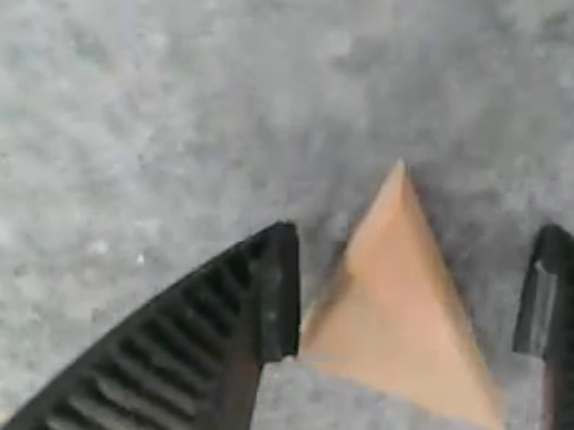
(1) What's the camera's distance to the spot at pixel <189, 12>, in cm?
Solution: 11
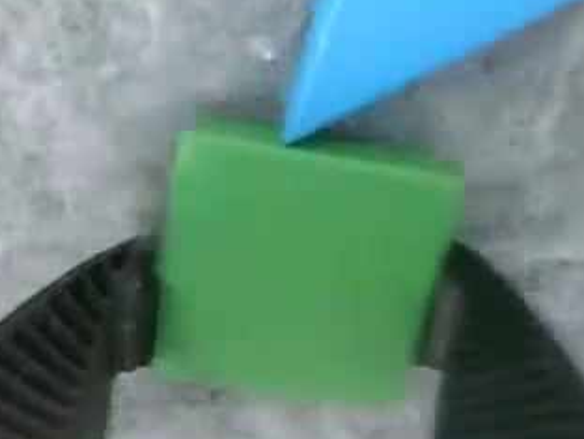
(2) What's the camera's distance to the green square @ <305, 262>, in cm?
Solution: 11
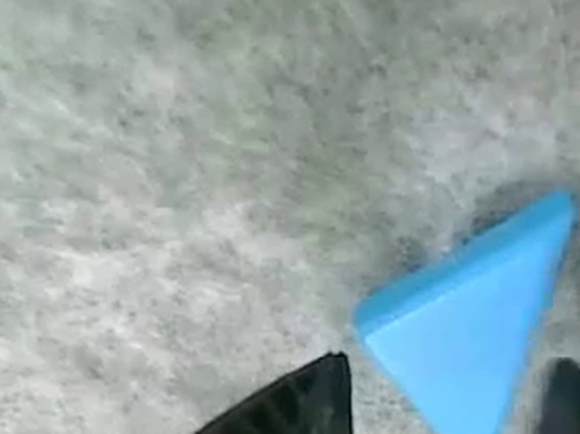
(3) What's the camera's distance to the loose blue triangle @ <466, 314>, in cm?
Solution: 12
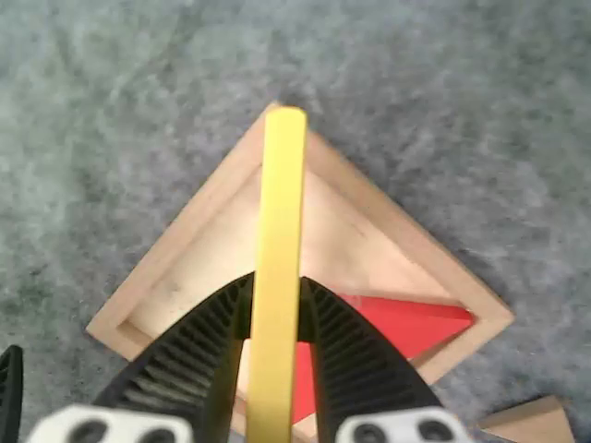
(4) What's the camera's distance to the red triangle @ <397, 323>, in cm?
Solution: 16
